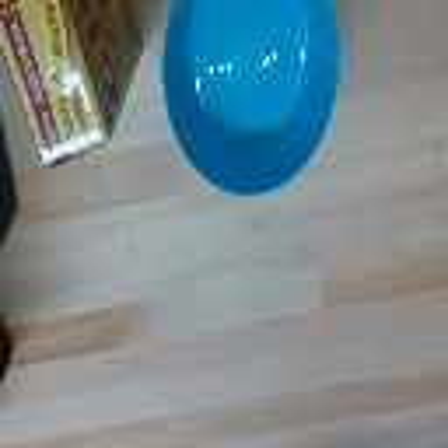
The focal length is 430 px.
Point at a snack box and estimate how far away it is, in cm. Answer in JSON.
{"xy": [68, 75], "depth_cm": 21.8}
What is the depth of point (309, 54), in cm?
34.8
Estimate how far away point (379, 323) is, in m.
0.43
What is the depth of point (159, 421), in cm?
47.4
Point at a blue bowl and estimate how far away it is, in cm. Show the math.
Location: (250, 92)
Edges: (166, 98), (334, 98)
Span in pixels = 334 - 166 = 168 px
Real span ~ 13.0 cm
Distance = focal length * real span / span in pixels = 430 * 13.0 / 168 = 33.3 cm
